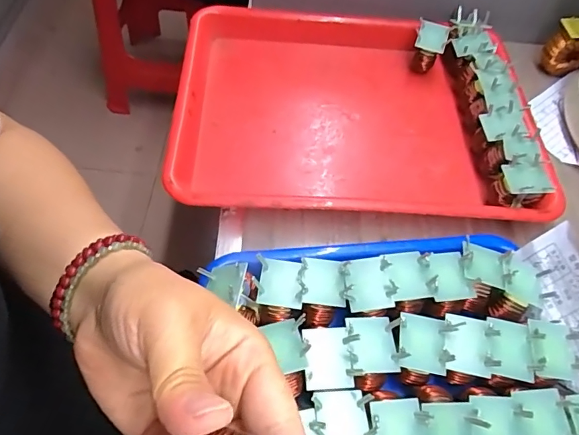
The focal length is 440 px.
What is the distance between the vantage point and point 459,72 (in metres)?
0.449

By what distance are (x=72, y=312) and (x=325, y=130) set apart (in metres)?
0.284

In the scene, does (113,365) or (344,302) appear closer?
(113,365)

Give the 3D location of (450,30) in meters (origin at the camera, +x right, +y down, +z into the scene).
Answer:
(0.165, -0.192, 0.447)

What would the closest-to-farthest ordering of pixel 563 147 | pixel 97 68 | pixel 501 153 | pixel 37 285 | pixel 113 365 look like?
pixel 113 365
pixel 37 285
pixel 501 153
pixel 563 147
pixel 97 68

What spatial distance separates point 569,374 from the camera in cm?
27.9

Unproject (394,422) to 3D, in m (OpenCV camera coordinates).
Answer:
(0.060, 0.118, 0.256)

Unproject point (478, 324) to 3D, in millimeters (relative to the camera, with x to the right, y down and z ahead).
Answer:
(122, 69, 287)

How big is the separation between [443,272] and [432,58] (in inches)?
9.74

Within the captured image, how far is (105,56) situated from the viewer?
1194 mm

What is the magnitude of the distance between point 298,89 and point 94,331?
34.0cm

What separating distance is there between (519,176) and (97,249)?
0.323 metres

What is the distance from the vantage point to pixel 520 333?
11.46 inches

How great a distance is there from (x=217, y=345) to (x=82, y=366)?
0.065 metres

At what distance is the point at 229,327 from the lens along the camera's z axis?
177 mm

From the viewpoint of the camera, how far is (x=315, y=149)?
40.4 cm

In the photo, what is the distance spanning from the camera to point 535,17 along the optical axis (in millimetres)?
484

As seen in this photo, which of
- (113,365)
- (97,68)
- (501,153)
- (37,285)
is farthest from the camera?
(97,68)

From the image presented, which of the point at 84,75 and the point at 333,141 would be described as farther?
the point at 84,75

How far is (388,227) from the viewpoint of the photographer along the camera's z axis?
1.223 ft

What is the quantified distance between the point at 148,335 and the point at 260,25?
391 millimetres

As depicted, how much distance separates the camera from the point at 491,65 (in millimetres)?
421
